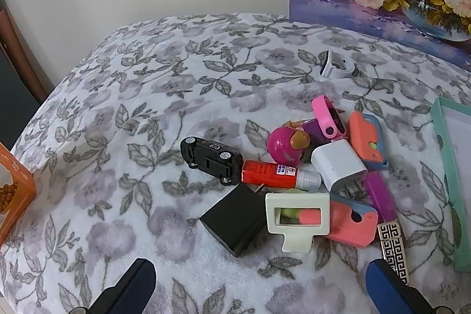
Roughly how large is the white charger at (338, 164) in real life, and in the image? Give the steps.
Real span ≈ 4.5 cm
Opposite edges: (326, 144), (350, 184)
Apparent span = √((350 − 326)² + (184 − 144)²) = 47 px
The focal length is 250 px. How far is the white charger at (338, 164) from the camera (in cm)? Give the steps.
Distance = focal length × real span ÷ apparent span = 250 × 4.5 ÷ 47 = 23.9 cm
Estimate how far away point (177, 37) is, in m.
0.423
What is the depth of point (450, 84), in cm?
32.0
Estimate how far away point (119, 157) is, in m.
0.278
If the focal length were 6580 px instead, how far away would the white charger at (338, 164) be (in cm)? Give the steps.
Distance = focal length × real span ÷ apparent span = 6580 × 4.5 ÷ 47 = 630.0 cm
